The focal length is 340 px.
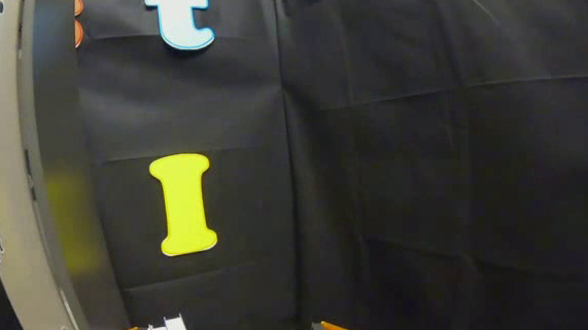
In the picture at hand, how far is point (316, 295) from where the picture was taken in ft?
3.320

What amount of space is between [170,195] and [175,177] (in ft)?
0.206

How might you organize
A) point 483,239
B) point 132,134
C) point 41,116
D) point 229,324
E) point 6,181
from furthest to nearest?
point 229,324 → point 132,134 → point 483,239 → point 41,116 → point 6,181

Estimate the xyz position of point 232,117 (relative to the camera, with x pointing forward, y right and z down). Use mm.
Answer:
(989, -185, -166)

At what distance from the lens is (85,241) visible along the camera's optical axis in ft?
1.482

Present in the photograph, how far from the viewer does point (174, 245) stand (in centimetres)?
89.0

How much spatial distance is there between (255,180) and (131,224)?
0.408 m

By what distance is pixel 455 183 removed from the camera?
2.021 ft

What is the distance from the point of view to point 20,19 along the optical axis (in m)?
0.283

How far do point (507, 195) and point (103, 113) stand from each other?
3.239 ft

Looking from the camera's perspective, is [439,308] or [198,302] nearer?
[439,308]

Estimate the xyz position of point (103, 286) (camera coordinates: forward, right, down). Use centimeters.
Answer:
(49.2, -34.0, 25.4)

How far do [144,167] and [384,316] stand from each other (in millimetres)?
807

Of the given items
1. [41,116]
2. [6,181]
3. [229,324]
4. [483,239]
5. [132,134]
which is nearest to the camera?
[6,181]

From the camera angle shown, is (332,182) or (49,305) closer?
(49,305)

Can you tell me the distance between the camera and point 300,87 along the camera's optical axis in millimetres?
1027

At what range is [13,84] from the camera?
27.5cm

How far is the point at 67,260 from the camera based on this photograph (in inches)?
12.67

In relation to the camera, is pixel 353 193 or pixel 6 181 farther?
pixel 353 193

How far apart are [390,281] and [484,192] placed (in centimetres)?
35.4

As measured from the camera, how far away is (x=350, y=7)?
80.1 cm

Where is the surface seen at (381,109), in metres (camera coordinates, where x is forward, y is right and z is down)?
(0.766, 0.213, -0.150)

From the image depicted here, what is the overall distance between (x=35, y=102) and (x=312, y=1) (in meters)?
0.883
